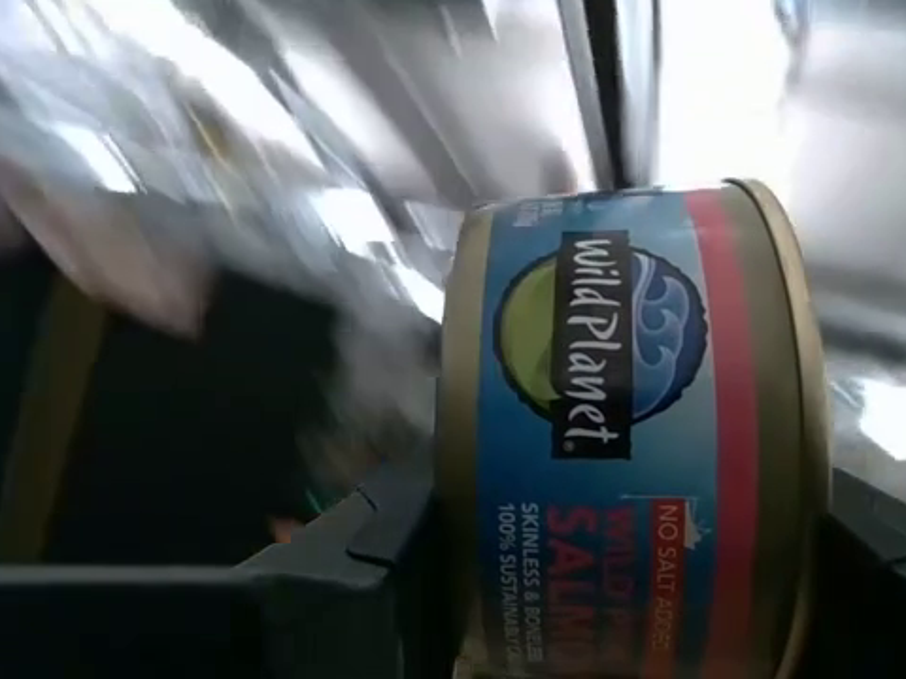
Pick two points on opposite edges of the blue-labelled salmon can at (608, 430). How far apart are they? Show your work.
Physical size ≈ 4.4 cm
Opposite edges: (438, 430), (825, 430)
Size in pixels = 825 − 438 = 387 px
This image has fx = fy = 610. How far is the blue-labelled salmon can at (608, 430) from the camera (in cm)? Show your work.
Depth = focal length × physical size / size in pixels = 610 × 4.4 / 387 = 6.9 cm
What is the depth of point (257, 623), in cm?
3.7
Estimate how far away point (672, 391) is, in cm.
6.9
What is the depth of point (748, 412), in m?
0.068
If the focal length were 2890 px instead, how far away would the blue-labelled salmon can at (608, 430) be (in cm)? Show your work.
Depth = focal length × physical size / size in pixels = 2890 × 4.4 / 387 = 32.9 cm
